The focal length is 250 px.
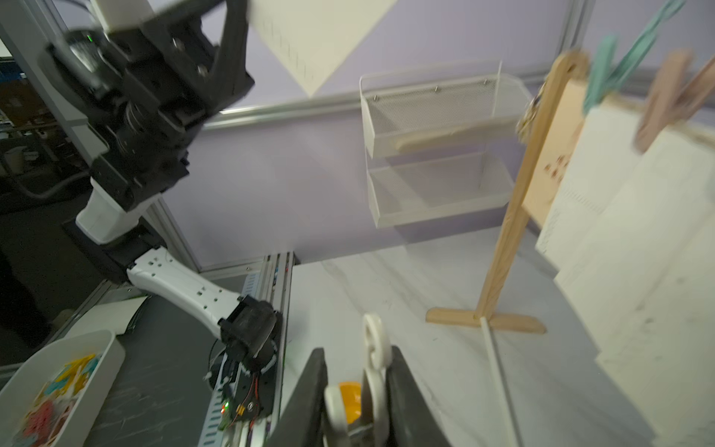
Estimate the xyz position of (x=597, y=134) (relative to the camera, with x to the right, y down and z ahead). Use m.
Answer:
(0.194, -0.067, 0.204)

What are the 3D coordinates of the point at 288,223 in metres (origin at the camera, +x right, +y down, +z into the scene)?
(-0.199, -0.001, 0.723)

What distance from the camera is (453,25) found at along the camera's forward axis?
52.6cm

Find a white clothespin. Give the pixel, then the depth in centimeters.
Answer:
[373, 349], 8.2 centimeters

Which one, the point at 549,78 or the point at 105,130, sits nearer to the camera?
the point at 105,130

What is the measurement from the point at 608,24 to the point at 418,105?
0.385 meters

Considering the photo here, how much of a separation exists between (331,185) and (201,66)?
1.610 feet

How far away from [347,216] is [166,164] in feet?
1.640

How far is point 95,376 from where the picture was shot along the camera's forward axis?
1.528 feet

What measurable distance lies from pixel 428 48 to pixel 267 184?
480 millimetres

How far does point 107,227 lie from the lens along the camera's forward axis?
36.2 centimetres

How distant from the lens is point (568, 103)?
0.806 ft

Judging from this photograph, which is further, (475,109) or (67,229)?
(475,109)

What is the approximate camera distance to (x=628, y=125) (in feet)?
0.586

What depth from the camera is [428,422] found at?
6.3 centimetres

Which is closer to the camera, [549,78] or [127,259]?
[549,78]

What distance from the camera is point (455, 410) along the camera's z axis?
42.5 cm

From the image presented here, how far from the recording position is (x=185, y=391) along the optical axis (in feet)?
1.597
